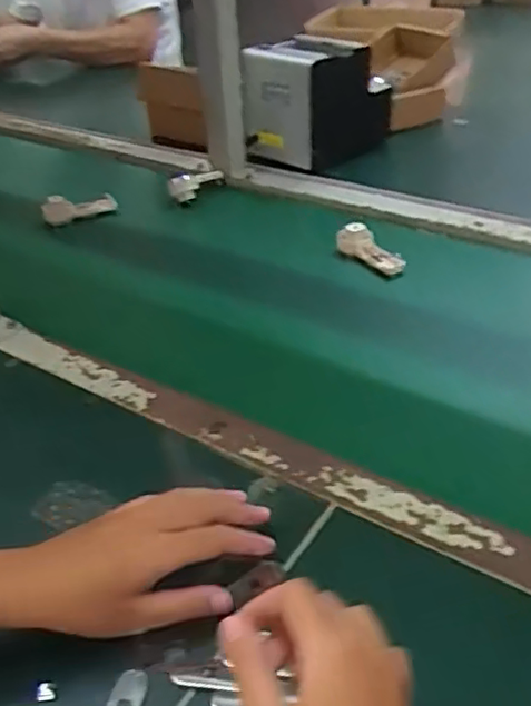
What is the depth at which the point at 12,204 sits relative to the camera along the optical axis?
98.5 cm

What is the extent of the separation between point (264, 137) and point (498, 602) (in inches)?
30.42

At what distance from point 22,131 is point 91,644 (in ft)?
3.276

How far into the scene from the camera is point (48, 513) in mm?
525

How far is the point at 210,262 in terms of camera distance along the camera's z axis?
859 millimetres

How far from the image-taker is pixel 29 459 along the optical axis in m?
0.633

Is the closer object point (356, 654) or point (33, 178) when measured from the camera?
point (356, 654)

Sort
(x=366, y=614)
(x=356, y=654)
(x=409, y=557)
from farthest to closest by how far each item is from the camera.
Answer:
(x=409, y=557) → (x=366, y=614) → (x=356, y=654)

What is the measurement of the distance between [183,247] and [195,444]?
0.377 m

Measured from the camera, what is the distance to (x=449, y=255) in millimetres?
832

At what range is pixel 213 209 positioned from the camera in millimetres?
967

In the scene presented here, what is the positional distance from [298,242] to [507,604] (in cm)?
52.7

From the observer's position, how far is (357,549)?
0.473 metres

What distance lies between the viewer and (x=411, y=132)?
1.138m

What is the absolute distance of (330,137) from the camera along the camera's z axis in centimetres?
110.7

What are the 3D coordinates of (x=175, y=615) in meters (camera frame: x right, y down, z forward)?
(-0.054, 0.158, 0.426)

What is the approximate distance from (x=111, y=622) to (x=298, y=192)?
2.240 ft

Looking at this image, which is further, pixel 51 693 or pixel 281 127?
pixel 281 127

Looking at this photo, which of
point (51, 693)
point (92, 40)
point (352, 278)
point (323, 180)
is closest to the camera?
point (51, 693)

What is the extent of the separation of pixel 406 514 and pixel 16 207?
71.8 cm

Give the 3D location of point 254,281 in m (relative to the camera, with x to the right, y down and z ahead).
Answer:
(-0.013, -0.081, 0.817)

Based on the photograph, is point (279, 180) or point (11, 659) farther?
point (279, 180)

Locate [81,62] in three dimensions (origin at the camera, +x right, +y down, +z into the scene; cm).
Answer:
(-39.3, -62.2, 154.6)
